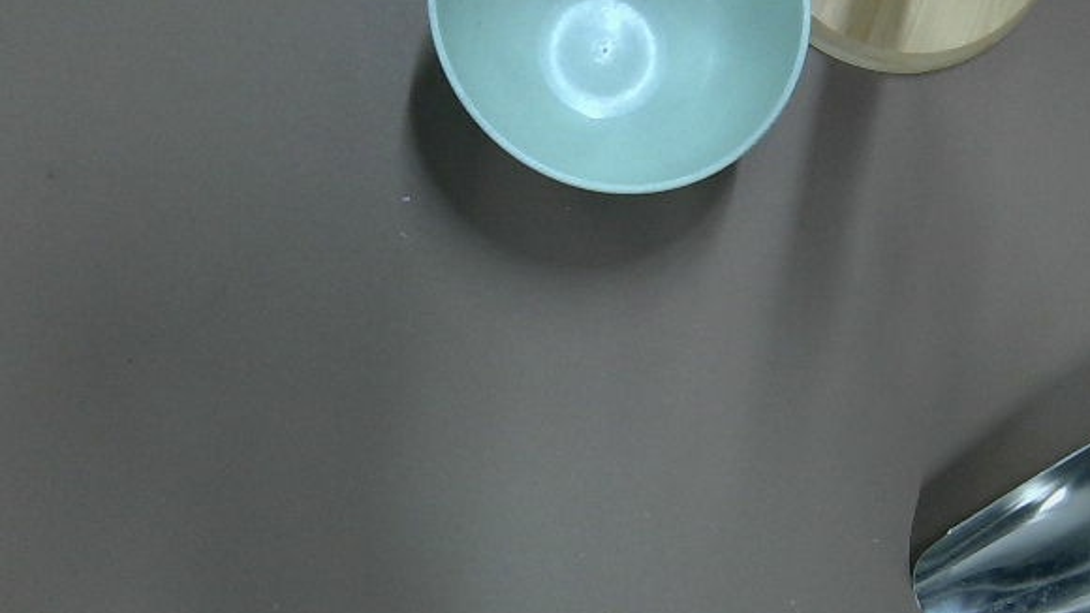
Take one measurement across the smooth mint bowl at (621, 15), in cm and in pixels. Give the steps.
Physical span: about 13.3 cm
Edges: (433, 33), (807, 33)
Span in pixels = 807 - 433 = 374 px
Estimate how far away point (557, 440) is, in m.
0.351
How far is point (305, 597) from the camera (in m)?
0.336
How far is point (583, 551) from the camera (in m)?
0.351
